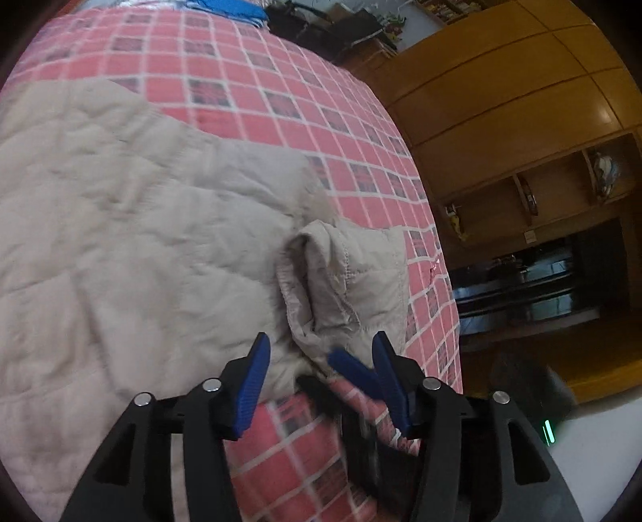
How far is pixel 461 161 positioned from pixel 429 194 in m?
0.267

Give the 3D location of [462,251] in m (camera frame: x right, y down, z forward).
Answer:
(0.901, -0.139, 1.395)

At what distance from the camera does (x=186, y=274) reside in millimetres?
130

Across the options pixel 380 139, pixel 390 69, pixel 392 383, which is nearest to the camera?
pixel 392 383

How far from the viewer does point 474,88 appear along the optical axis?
83.1cm

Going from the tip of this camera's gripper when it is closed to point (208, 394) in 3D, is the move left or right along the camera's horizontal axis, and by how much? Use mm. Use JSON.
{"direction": "left", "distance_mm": 38}

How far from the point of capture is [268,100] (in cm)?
23.2

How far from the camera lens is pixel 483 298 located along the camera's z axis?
243.4 cm

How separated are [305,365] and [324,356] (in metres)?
0.021

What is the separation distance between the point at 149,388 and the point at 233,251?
10.4cm

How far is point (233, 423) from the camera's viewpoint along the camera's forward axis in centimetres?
6.3

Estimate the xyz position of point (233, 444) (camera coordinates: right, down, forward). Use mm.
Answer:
(-59, 114, 126)

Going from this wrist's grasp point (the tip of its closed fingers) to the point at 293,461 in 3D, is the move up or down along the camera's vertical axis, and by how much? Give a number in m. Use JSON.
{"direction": "down", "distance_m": 0.111}

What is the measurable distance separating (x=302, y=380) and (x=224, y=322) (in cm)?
7.0

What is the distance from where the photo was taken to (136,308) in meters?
0.109

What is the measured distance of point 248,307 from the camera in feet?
0.509

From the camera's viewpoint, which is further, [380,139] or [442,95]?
[442,95]

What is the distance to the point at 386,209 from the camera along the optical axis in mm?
339

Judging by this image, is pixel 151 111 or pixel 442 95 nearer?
pixel 151 111

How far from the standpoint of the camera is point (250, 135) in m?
0.203

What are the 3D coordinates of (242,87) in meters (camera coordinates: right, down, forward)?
(-0.091, -0.211, 0.210)

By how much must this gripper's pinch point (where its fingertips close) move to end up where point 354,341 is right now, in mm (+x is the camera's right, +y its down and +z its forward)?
(25, 17, 49)

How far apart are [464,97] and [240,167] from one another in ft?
4.574

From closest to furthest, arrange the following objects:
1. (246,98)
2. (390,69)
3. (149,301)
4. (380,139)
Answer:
(149,301)
(246,98)
(380,139)
(390,69)

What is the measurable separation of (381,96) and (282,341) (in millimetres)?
1644

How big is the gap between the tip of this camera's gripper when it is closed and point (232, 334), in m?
0.058

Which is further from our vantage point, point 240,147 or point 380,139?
point 380,139
